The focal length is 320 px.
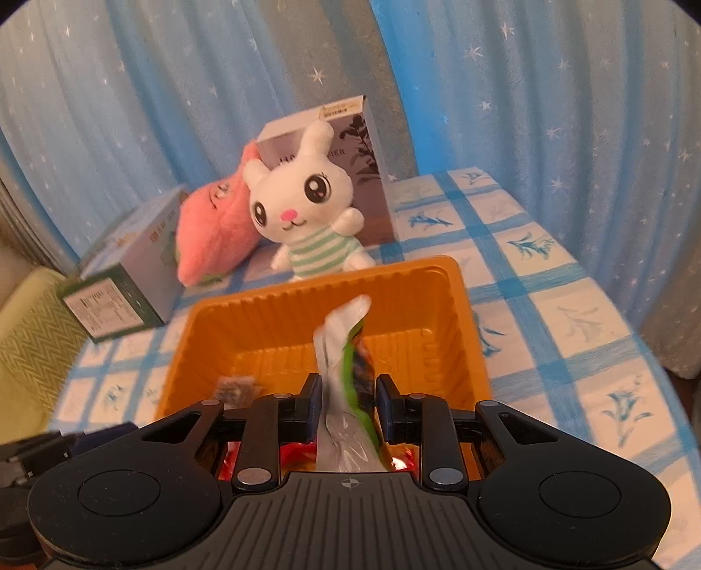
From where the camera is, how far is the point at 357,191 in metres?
0.379

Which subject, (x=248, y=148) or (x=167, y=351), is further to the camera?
(x=167, y=351)

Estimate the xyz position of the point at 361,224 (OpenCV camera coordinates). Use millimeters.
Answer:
(12, -82, 335)

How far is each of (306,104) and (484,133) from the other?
31.6 centimetres

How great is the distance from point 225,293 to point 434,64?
0.511m

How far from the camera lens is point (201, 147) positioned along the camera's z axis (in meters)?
0.609

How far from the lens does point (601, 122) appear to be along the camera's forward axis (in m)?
0.367

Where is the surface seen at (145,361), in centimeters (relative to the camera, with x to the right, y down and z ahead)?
(-29.2, 8.2, 39.7)

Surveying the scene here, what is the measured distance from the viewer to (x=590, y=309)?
0.266 metres

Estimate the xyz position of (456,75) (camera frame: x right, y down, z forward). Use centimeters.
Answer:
(18.1, -38.8, 43.8)

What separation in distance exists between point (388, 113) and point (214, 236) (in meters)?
0.350

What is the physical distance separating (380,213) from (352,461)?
338 mm

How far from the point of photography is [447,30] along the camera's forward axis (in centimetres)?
37.9

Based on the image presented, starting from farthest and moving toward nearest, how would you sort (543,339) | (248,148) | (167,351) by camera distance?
(167,351)
(248,148)
(543,339)

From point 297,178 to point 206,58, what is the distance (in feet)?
1.453

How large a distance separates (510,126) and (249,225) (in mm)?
467

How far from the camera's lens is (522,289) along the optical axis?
1.022 feet

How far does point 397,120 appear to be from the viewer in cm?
50.0

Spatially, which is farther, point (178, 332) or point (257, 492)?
point (178, 332)

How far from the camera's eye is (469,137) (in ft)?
1.678

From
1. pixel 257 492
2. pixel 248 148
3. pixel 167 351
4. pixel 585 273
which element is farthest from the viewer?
pixel 167 351

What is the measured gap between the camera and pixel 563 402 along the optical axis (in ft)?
0.724

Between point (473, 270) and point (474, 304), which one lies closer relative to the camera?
point (474, 304)
